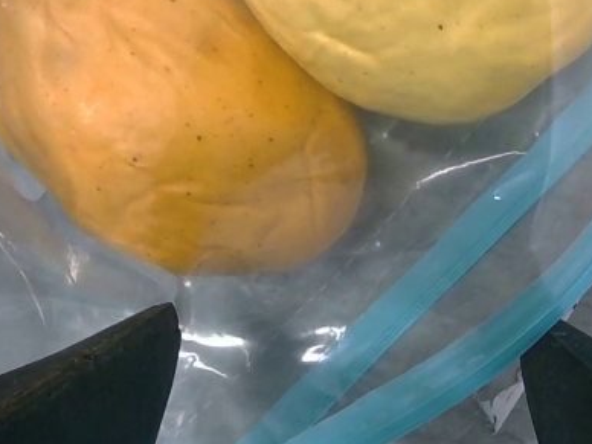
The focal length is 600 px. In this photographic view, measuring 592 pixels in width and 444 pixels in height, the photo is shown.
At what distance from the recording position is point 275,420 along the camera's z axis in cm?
18.5

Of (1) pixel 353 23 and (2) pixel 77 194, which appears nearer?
(1) pixel 353 23

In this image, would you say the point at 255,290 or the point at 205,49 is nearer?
the point at 205,49

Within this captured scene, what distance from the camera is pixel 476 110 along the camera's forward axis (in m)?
0.111

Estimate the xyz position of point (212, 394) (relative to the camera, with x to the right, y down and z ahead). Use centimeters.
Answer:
(-2.6, 5.4, 18.8)

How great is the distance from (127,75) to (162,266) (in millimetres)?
45

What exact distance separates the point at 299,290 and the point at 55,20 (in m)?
0.093

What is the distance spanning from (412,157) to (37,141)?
9.0 centimetres

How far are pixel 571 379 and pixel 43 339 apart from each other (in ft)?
0.525

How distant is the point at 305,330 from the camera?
0.582 ft

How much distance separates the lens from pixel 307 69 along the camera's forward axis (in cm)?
11.7

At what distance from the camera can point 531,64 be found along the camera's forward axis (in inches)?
4.03

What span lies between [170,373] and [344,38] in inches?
3.50

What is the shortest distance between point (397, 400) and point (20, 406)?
0.109m

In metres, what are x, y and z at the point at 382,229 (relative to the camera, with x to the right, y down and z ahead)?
(0.024, 0.002, 0.167)

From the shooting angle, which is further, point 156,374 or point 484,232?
point 484,232

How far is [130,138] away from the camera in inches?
4.67

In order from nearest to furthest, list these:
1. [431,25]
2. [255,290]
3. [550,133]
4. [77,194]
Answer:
[431,25], [77,194], [550,133], [255,290]

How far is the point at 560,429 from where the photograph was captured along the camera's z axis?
11.1 centimetres

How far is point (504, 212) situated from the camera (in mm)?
159

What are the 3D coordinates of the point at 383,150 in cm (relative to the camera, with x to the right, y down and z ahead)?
(2.4, -1.9, 16.3)

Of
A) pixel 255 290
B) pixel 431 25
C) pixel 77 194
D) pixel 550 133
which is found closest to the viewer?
pixel 431 25

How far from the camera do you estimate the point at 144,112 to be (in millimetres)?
117
